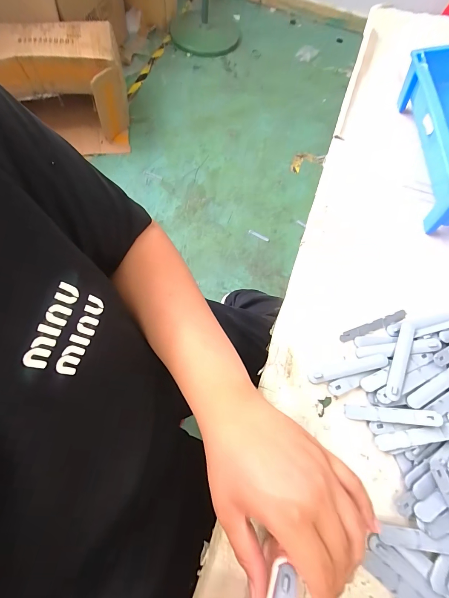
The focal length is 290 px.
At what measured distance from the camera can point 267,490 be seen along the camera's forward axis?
217 mm

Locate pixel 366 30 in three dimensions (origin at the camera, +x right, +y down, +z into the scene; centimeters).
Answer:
(27.3, -51.9, 53.3)

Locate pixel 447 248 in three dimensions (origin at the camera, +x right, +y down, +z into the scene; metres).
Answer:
(0.309, -0.073, 0.413)

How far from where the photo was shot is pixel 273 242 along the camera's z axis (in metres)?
1.236

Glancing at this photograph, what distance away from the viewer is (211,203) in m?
1.280

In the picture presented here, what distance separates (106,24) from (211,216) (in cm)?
97.3

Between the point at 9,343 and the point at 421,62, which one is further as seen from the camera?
the point at 421,62

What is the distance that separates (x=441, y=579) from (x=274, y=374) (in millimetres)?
221

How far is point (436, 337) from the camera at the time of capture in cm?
35.9

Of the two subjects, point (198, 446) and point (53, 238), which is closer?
point (53, 238)

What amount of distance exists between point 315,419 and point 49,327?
28.2cm

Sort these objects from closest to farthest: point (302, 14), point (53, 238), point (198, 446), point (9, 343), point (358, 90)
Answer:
point (9, 343), point (53, 238), point (358, 90), point (198, 446), point (302, 14)

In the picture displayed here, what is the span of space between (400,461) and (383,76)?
594 millimetres

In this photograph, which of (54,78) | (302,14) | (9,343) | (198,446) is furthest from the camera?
(302,14)

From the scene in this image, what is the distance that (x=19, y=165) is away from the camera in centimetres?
20.3

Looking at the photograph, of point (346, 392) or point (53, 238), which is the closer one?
point (53, 238)

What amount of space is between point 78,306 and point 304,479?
212 millimetres

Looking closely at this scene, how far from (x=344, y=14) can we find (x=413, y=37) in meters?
1.246

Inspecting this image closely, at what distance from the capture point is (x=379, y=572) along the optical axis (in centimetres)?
29.5

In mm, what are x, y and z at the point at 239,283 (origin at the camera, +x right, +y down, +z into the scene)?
(57, -70, 1173)

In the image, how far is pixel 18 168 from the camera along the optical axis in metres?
0.202

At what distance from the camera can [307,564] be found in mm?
207

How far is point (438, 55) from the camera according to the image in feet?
1.394
